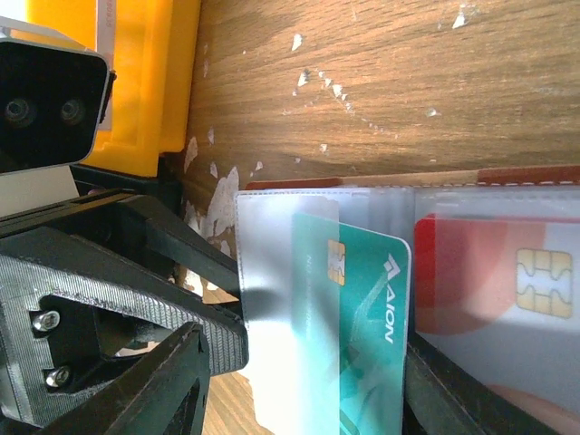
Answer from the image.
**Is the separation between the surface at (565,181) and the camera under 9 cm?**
Yes

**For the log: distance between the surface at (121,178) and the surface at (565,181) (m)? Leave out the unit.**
0.194

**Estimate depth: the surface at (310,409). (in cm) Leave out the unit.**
11.2

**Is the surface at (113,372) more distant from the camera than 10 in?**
No

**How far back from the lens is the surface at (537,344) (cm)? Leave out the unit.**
6.3

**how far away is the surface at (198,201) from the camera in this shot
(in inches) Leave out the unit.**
8.5

